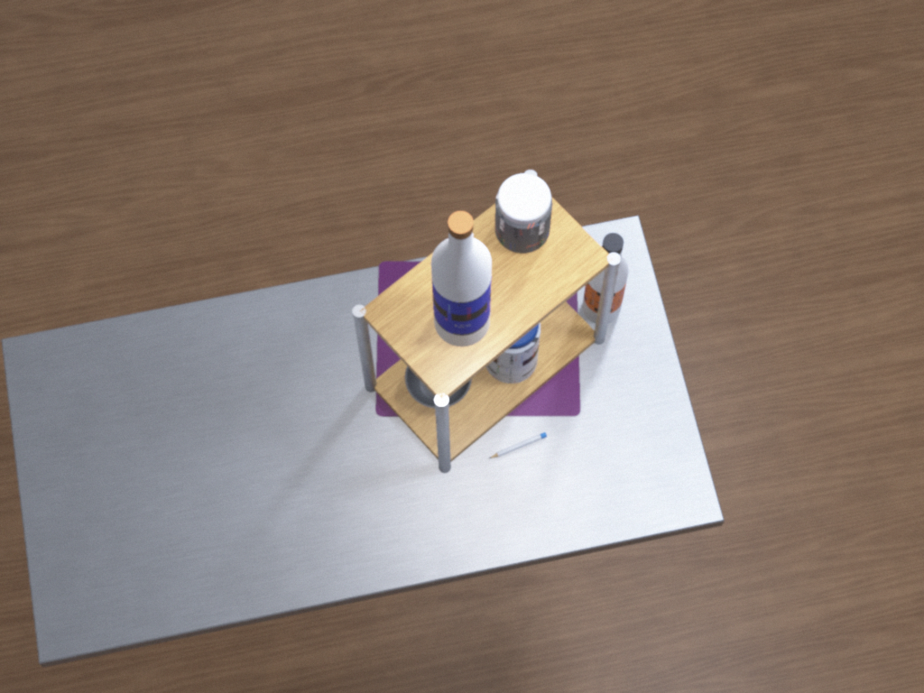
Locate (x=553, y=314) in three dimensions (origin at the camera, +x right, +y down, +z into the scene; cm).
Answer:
(14.1, -4.9, 257.7)

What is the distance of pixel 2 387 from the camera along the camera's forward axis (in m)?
3.501

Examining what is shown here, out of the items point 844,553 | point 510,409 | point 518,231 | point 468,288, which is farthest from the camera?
point 844,553

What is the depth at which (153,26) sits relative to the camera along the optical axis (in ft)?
12.571

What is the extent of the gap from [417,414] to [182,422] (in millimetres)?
355

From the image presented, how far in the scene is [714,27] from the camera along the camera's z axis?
382.2cm

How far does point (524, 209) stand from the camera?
2220 millimetres

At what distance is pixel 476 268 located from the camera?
2.070 m

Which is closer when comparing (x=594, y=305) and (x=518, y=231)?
(x=518, y=231)

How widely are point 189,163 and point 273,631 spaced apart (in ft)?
3.501

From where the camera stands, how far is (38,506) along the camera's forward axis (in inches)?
97.64

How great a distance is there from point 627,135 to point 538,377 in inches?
51.64

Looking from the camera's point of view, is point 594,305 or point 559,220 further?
point 594,305

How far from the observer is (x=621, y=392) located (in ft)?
8.344

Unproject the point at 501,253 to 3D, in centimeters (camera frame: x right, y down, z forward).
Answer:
(5.4, -12.9, 231.0)

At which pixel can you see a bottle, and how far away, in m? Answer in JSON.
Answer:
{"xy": [461, 284], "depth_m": 2.079}

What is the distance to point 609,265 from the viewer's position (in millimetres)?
2310

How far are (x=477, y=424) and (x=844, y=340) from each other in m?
1.292
